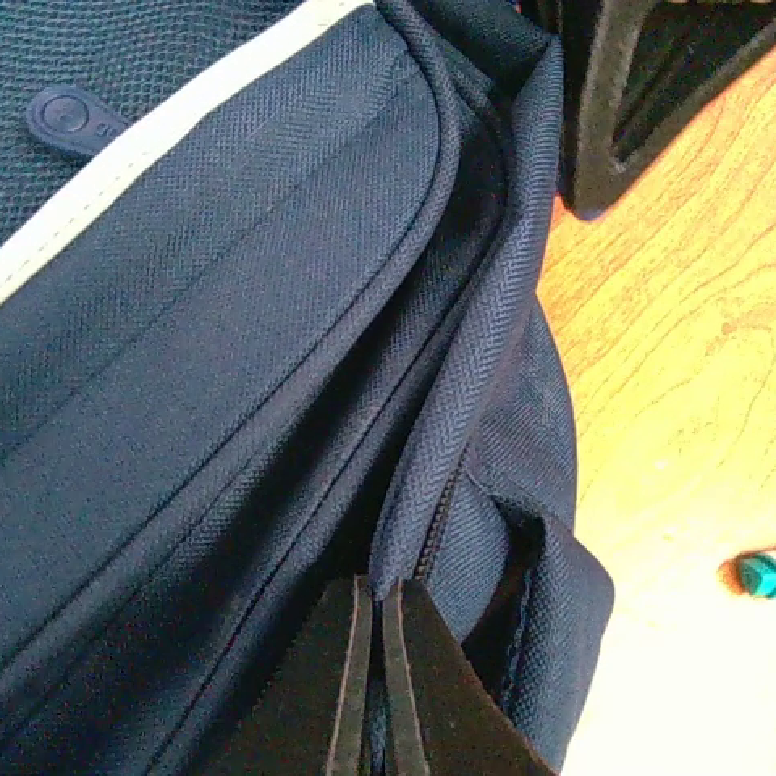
the teal cap at [763, 576] lateral side vs the fingertips: Right
Up/down (gripper camera) from the gripper's centerline to the student bag at [186, 322]: Up
L/R offset from the fingertips to the student bag at [186, 322]: 0.037 meters to the left
